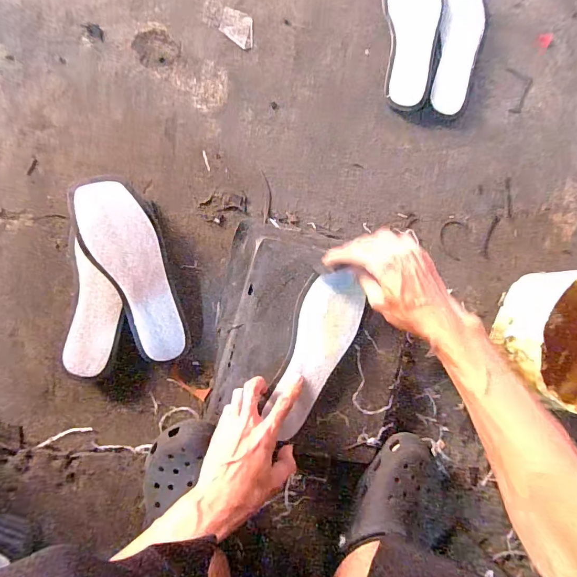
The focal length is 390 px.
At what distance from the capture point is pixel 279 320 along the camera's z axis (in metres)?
0.54

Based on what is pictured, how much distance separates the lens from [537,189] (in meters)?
0.64

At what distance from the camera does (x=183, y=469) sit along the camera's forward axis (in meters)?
0.48

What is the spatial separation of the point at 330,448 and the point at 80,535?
0.34 metres

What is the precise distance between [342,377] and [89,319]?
350 millimetres

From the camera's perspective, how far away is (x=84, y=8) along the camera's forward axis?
578mm

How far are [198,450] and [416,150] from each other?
0.55m

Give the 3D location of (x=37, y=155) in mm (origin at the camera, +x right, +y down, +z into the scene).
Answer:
(-359, -191, 554)

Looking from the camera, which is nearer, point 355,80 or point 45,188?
point 45,188

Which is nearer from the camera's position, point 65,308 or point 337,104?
point 65,308

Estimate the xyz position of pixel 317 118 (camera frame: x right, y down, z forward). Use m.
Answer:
(0.047, -0.268, 0.608)

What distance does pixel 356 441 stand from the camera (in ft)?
1.76

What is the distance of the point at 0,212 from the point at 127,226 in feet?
0.63

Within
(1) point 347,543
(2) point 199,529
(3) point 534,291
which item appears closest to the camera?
(2) point 199,529

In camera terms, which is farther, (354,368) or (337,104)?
(337,104)

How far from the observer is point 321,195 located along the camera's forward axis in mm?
603

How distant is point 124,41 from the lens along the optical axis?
0.58m

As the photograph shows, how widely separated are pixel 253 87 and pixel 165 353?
41.9 centimetres

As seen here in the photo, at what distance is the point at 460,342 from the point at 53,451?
519 millimetres

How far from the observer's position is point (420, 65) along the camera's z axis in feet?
1.99

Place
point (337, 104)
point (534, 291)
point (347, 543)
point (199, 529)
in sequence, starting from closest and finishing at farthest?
point (199, 529) → point (347, 543) → point (534, 291) → point (337, 104)

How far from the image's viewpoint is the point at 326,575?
0.49 m

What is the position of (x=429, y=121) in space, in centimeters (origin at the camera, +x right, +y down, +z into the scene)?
(23.0, -27.2, 62.4)
